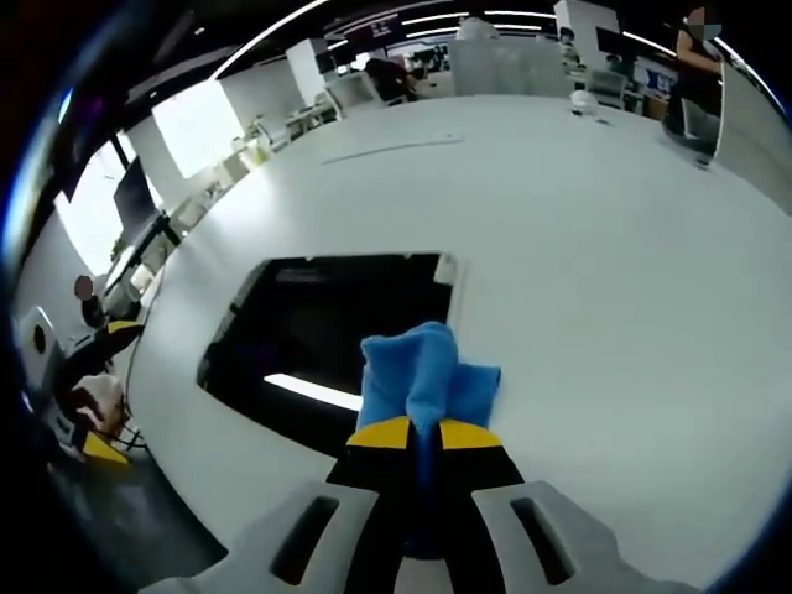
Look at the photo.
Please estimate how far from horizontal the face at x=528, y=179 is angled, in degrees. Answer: 0°
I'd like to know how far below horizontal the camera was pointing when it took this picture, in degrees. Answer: 47°
